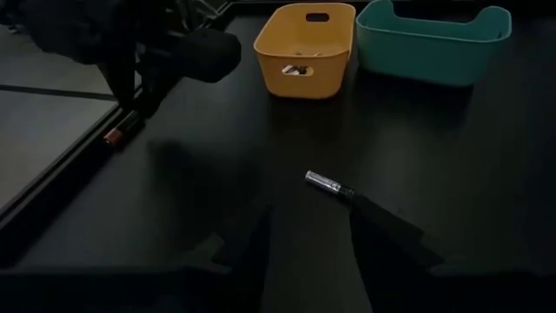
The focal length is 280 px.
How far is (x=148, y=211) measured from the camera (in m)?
0.24

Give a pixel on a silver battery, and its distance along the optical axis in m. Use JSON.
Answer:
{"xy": [327, 183], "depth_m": 0.235}

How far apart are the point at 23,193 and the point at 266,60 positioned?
254 mm

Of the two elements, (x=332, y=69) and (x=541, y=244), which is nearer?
(x=541, y=244)

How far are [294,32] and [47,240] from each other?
0.37 m

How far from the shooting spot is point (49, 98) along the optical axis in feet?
6.66

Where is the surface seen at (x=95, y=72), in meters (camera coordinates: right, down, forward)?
(-1.503, -0.702, 2.264)

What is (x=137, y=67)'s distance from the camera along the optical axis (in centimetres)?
25.3

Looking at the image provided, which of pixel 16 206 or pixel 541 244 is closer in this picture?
pixel 541 244

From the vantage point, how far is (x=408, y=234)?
0.07 meters

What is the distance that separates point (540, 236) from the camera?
7.70 inches

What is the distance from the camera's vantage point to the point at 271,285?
0.622 ft

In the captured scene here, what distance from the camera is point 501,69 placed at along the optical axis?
1.122 feet

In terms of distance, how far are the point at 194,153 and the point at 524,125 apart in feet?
1.07

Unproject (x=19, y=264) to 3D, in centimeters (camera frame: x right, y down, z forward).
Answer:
(-20.3, 8.2, 21.7)

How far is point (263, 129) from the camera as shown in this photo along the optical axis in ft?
0.99

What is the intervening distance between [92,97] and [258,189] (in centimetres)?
222.7

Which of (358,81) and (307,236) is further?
(358,81)
